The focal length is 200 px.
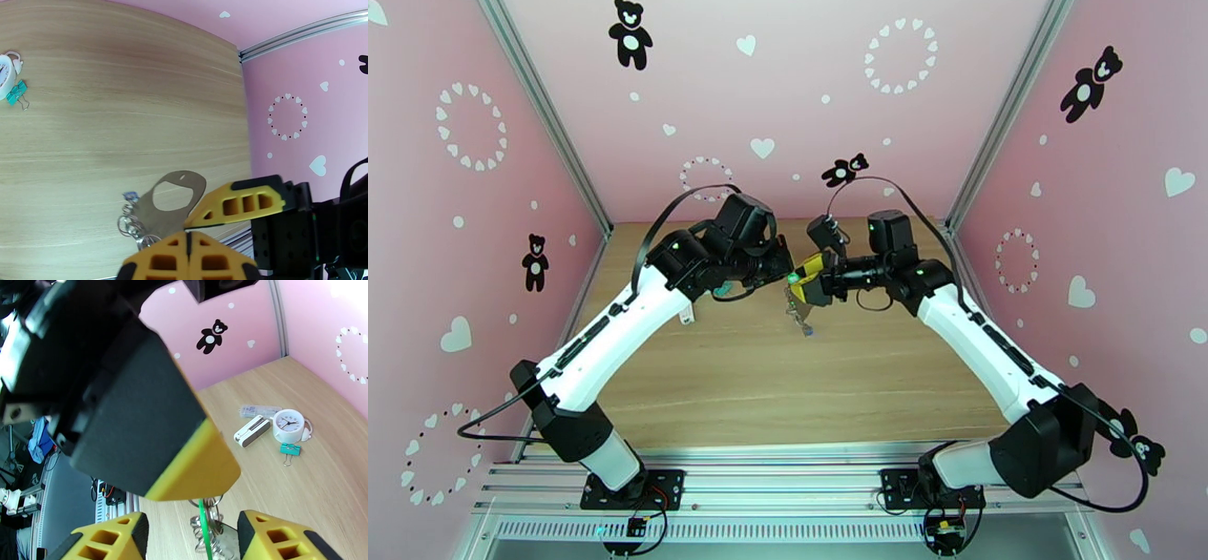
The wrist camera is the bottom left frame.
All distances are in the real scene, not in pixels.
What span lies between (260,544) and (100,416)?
0.075 m

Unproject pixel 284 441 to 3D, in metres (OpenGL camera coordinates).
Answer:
(0.235, -0.042, -0.444)

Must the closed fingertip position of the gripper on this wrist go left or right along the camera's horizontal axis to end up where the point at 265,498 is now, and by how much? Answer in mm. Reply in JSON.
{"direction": "right", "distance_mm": 160}

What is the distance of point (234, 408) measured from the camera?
1.975 ft

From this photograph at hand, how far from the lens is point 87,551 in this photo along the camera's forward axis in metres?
0.053

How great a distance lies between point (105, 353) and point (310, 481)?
0.449m

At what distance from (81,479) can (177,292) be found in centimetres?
75.2

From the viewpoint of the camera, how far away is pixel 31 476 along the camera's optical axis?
195.8 centimetres

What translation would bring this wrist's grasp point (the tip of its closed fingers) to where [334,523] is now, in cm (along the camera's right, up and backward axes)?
(29.7, -15.7, -17.7)

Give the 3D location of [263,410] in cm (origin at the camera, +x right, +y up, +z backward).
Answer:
(21.1, 4.3, -53.4)

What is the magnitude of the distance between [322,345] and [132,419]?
69.0 centimetres

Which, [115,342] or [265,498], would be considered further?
[265,498]

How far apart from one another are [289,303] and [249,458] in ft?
1.998

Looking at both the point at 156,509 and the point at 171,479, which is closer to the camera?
the point at 171,479

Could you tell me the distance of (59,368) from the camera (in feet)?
0.168

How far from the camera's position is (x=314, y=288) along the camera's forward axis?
14.74 inches

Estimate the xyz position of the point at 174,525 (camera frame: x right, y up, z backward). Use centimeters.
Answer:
(-3.7, -23.1, -40.0)

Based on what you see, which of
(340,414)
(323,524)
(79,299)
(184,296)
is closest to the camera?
(79,299)

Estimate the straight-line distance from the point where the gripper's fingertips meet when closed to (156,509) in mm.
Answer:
399

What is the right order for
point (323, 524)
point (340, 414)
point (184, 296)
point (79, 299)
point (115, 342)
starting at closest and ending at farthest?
point (79, 299)
point (115, 342)
point (323, 524)
point (340, 414)
point (184, 296)

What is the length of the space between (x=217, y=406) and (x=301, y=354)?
16.71 inches

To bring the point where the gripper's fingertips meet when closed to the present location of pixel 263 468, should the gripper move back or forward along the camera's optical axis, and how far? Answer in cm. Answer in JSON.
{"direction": "forward", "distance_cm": 34.1}

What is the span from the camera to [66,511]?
51.3 centimetres

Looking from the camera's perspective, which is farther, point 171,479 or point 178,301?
point 178,301

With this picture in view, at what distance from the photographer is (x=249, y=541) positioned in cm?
6.9

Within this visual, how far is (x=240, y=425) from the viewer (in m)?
0.546

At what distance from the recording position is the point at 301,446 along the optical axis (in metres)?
0.428
